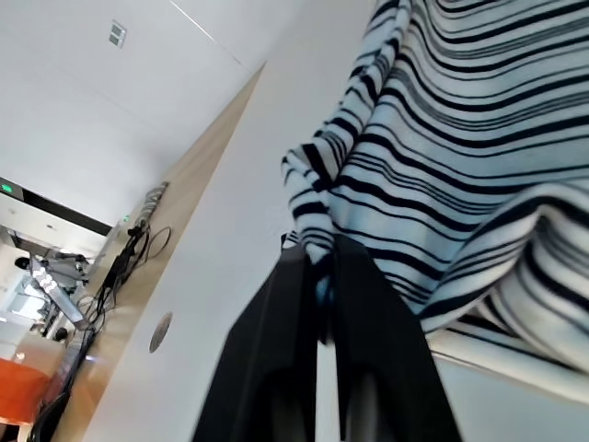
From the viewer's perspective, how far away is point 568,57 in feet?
0.45

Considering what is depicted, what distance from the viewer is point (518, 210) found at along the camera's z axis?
10.6 cm

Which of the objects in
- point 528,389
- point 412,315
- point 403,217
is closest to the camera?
point 412,315

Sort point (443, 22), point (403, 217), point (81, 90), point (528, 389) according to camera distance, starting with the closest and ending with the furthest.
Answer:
1. point (528, 389)
2. point (403, 217)
3. point (443, 22)
4. point (81, 90)

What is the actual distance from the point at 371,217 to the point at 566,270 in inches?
2.90

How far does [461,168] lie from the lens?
14.4 centimetres

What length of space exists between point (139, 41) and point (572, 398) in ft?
3.35

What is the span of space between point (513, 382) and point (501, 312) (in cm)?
2.3

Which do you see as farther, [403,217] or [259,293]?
[403,217]

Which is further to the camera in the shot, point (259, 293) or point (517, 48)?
point (517, 48)

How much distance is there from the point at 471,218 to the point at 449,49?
12.9 cm

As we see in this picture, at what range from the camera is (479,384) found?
101 mm

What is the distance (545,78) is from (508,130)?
0.109 ft

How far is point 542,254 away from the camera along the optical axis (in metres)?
0.10

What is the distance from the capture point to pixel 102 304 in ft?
2.42

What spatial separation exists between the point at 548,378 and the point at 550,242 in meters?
0.04

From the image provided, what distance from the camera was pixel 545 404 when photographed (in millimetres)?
87

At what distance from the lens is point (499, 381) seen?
98 millimetres

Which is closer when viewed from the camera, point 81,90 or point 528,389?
point 528,389

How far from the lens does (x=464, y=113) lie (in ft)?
0.52

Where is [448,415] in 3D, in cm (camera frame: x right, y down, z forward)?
(2.3, 2.9, 4.5)

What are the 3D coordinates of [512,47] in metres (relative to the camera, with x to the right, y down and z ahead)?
(0.121, -0.110, 0.160)

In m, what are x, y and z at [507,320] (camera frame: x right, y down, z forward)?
(0.072, 0.030, 0.099)
